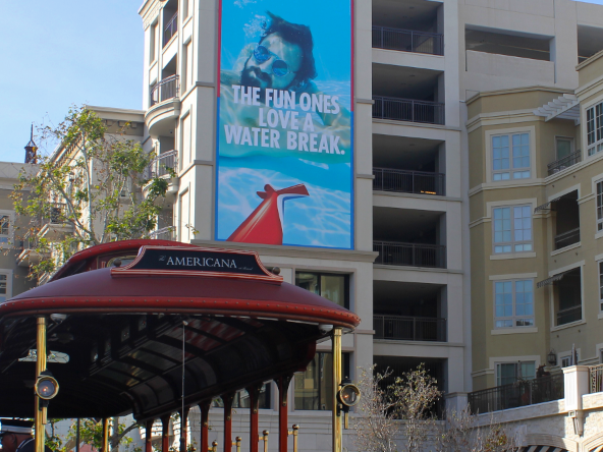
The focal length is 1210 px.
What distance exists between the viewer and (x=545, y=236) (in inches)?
1835

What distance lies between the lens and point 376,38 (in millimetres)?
52233

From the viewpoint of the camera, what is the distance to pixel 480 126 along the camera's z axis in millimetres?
48877

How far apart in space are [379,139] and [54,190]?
614 inches

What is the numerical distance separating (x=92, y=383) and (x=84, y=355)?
165cm

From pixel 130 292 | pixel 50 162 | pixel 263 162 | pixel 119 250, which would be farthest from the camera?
pixel 263 162

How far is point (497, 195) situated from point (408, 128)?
15.3 ft

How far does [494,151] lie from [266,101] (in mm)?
9804

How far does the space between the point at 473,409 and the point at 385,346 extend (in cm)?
427

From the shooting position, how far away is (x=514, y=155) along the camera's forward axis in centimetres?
4792

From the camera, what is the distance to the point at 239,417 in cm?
4064

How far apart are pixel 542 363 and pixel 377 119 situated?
1196 centimetres

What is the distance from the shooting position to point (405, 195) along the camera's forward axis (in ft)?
161

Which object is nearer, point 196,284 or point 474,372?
point 196,284

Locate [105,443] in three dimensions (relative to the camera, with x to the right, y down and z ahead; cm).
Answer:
(-298, 330, 1859)

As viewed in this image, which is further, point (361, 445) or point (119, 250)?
point (361, 445)

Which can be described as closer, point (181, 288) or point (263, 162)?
point (181, 288)

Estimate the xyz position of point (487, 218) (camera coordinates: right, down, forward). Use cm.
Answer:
(741, -30, 4809)

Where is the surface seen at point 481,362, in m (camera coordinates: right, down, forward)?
(7.03, 5.36, 47.28)

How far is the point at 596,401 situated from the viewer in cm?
3683

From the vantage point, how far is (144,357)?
14.8m

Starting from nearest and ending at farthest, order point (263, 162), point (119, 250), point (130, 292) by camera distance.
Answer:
point (130, 292) < point (119, 250) < point (263, 162)

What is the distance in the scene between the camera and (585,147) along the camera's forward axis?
44064mm
